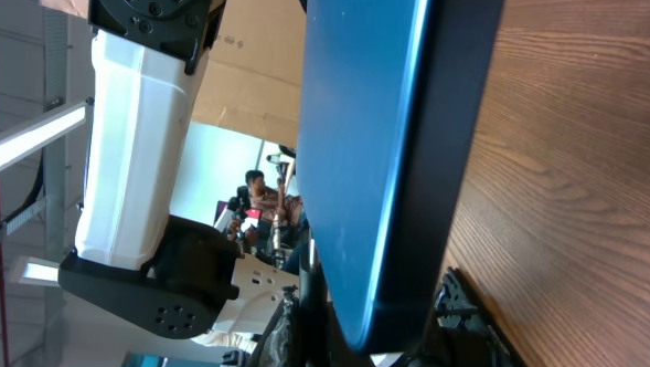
Query: closer one? the spot at [99, 195] / the spot at [546, 105]
Result: The spot at [99, 195].
Query: Work out how far the spot at [524, 245] is from the camera's viewpoint.
Result: 18.0 inches.
Query: What distance is the spot at [545, 91] from the camera at?
Result: 19.0 inches.
Query: If you measured straight from the spot at [546, 105] to the spot at [169, 308] with a ruler, what would you get?
Result: 19.9 inches.
Query: distance camera the spot at [23, 284]
Result: 135.2 inches.
Query: Not the pixel distance, the real one: how far is the spot at [524, 245] from the spot at [23, 284]?
Result: 176.0 inches.
